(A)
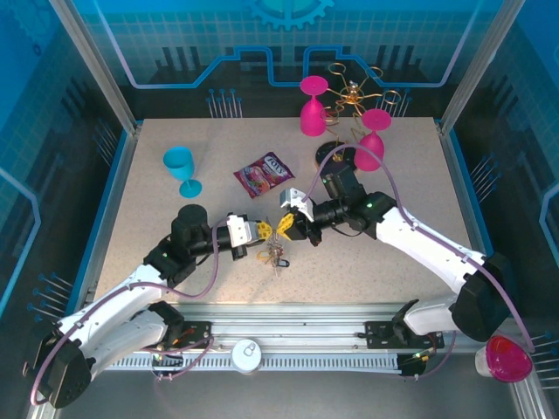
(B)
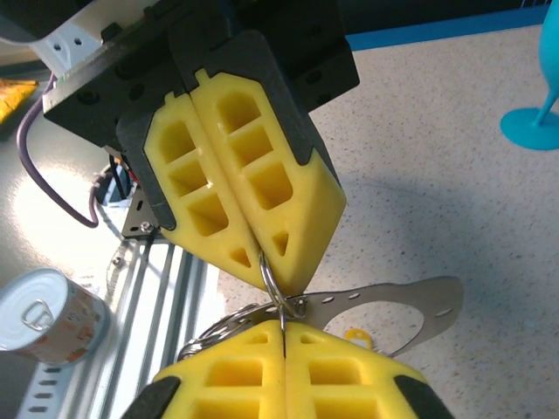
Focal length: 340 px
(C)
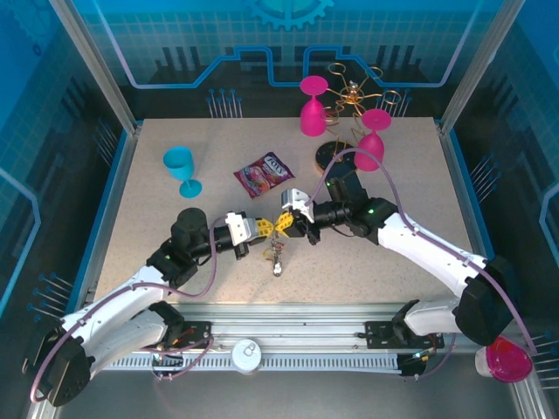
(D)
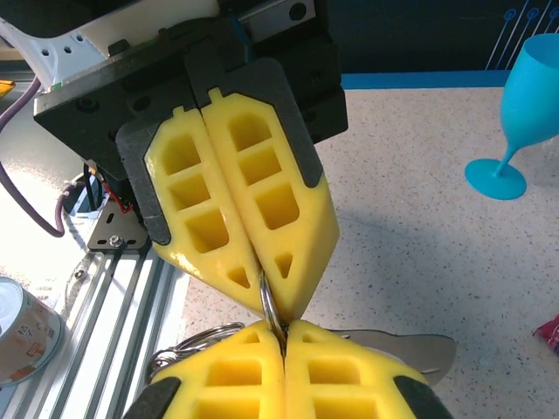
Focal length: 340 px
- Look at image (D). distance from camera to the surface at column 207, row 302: 0.346 m
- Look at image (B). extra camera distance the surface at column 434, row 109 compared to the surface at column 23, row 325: 0.167 m
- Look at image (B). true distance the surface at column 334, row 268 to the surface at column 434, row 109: 0.271 m
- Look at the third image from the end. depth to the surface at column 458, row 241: 0.340 m
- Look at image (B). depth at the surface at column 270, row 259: 0.093 m
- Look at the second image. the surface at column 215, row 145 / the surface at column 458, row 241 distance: 0.317 m
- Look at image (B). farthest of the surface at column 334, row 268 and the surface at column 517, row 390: the surface at column 334, row 268
